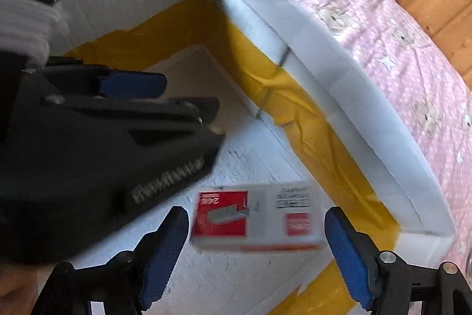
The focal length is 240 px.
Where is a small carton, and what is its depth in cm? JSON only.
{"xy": [259, 217], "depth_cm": 10.7}
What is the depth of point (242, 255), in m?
0.17
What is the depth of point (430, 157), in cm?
23.0
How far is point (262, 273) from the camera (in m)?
0.17
